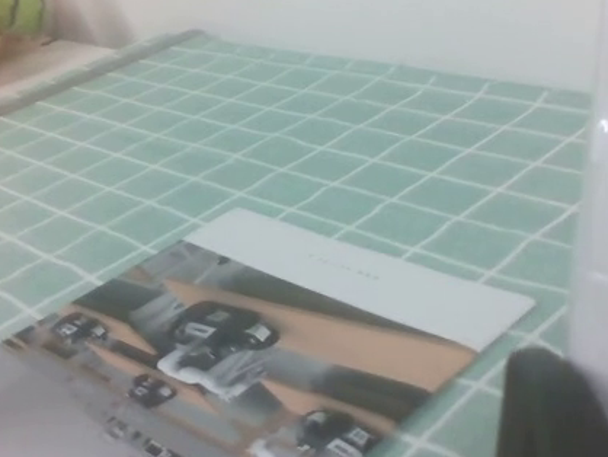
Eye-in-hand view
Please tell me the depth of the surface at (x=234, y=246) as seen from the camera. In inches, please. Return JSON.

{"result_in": 21}

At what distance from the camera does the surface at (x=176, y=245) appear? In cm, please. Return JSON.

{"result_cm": 56}

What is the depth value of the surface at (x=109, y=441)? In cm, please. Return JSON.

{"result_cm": 39}

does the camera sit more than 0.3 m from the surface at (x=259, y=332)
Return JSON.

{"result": true}

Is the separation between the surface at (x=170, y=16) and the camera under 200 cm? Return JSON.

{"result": true}

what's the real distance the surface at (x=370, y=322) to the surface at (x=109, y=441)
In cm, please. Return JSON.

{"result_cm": 14}

